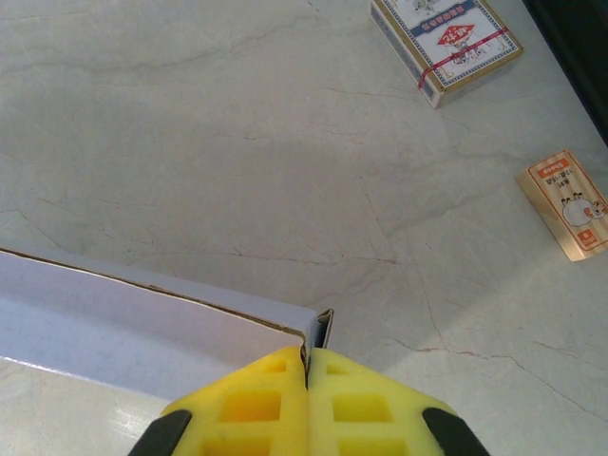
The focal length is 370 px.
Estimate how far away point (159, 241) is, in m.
0.247
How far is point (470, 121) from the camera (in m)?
0.241
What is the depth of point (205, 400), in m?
0.068
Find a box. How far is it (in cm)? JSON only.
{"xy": [562, 192], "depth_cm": 21.2}
